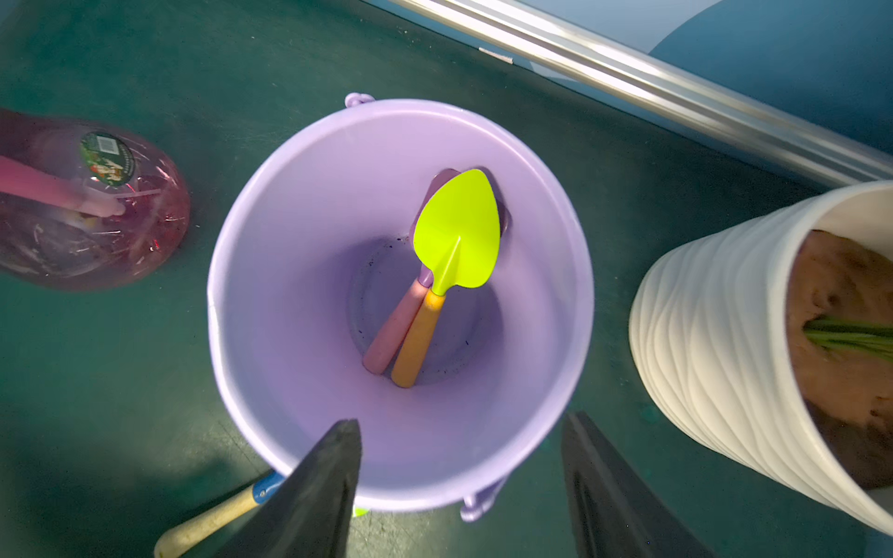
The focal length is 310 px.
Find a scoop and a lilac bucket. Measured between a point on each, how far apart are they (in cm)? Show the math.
Scoop: at (457, 227), depth ≈ 24.9 cm
Lilac bucket: at (314, 264), depth ≈ 24.9 cm
Gap in the image plane ≈ 11.7 cm
Depth gap = 24.9 - 24.9 = 0.0 cm
Straight-line distance = √(gap in the image plane² + depth gap²) = √(11.7² + 0.0²) = 11.7 cm
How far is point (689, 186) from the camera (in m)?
0.387
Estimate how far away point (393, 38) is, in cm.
41.5
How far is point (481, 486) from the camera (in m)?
0.155
